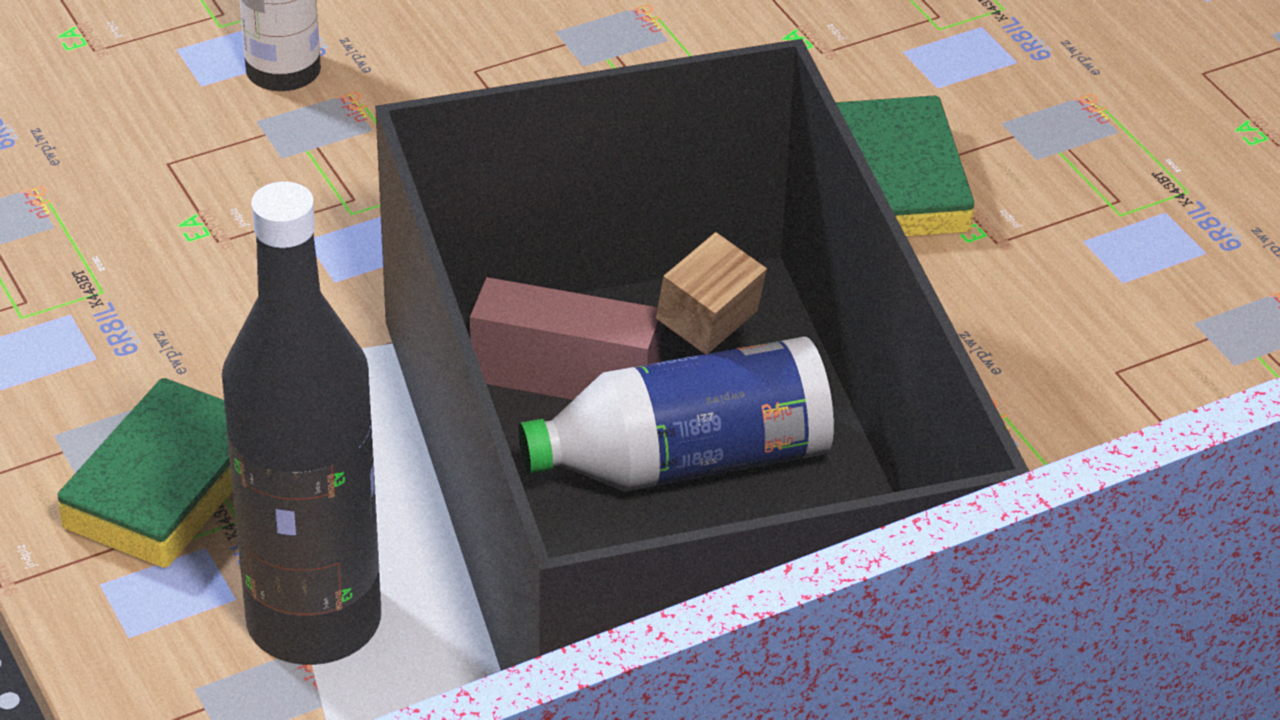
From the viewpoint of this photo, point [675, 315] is 1.81 m away.
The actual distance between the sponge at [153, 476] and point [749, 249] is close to 0.41 m.
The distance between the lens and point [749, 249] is 1.96 m.
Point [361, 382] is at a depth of 1.61 m.
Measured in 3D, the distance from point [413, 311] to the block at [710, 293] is 0.17 m.
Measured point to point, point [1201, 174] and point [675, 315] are 0.43 m apart.
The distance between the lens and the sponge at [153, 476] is 1.78 m.
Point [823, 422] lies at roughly 1.79 m from the camera.
